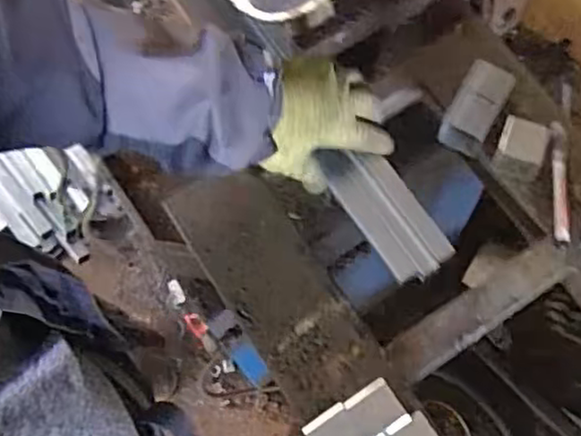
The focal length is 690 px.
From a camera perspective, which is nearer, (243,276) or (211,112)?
(211,112)

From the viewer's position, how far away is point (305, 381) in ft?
2.067

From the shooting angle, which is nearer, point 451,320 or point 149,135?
point 149,135

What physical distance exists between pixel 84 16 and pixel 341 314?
334 mm

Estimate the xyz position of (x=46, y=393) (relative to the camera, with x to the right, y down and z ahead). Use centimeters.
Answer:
(-14.3, 10.3, 41.1)

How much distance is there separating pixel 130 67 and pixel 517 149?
1.208 feet

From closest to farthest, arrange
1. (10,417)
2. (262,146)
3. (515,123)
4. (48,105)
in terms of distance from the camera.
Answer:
1. (10,417)
2. (48,105)
3. (262,146)
4. (515,123)

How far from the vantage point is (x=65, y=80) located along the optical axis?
0.513 metres

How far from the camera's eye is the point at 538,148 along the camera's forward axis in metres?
0.660

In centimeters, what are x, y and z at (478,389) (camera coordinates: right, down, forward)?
(41.1, 37.5, 145.9)

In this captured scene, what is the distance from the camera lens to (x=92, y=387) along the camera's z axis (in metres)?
0.464

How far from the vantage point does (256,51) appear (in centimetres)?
57.1

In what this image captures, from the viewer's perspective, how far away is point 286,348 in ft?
2.094

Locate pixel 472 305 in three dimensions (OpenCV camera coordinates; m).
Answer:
(0.170, 0.082, 0.630)

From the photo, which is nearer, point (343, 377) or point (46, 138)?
point (46, 138)

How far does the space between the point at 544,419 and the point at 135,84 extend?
121.8 centimetres

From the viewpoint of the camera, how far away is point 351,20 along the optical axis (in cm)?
89.1

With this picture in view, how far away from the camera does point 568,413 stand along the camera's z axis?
1403 millimetres

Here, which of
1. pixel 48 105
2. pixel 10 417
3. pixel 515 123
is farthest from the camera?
pixel 515 123

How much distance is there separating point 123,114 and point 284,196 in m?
0.338

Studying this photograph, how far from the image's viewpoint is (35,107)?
0.524 m

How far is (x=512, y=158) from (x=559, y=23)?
84.2cm
